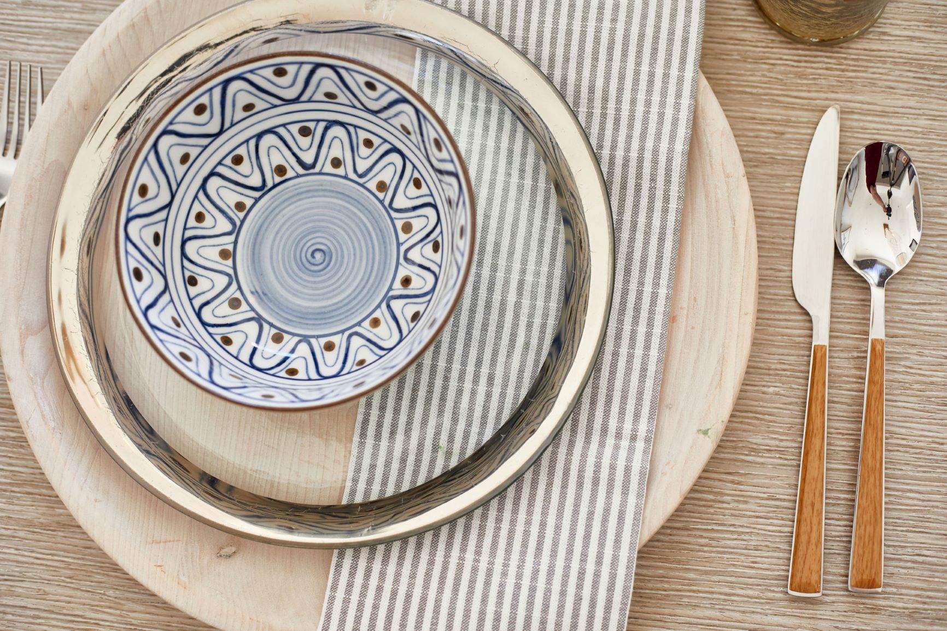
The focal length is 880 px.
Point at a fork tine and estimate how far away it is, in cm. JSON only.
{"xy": [15, 113], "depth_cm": 44.0}
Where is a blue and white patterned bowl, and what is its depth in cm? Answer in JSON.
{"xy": [296, 232], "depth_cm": 39.5}
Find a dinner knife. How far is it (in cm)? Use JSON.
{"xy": [818, 310], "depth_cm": 41.8}
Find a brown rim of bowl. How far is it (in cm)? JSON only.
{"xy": [464, 270], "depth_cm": 35.3}
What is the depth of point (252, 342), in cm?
38.8
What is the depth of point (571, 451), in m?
0.377
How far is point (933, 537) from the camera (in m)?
0.430
